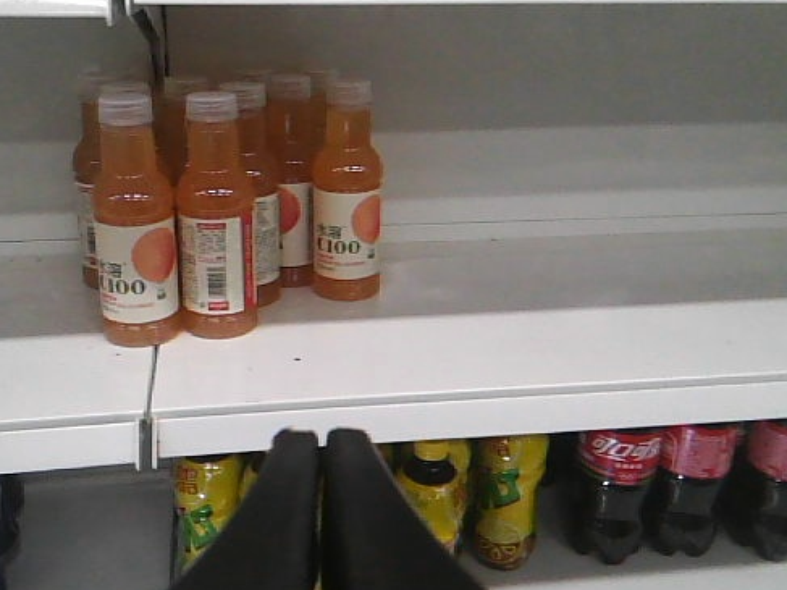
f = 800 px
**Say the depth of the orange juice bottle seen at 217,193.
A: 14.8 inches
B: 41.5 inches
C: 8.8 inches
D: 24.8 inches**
D

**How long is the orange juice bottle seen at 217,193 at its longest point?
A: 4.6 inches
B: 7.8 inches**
B

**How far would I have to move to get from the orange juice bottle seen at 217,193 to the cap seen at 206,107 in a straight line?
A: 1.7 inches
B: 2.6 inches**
B

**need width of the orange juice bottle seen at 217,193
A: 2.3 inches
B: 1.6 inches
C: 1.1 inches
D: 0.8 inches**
A

